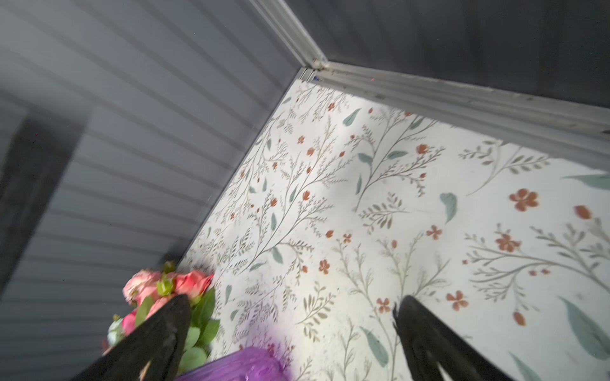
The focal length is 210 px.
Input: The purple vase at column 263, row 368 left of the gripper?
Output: yes
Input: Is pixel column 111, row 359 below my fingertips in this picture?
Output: yes
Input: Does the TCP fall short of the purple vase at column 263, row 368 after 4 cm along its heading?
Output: yes
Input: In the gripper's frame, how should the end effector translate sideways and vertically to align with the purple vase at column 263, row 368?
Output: left 3.3 cm; down 20.2 cm
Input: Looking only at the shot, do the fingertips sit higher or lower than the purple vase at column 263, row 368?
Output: higher
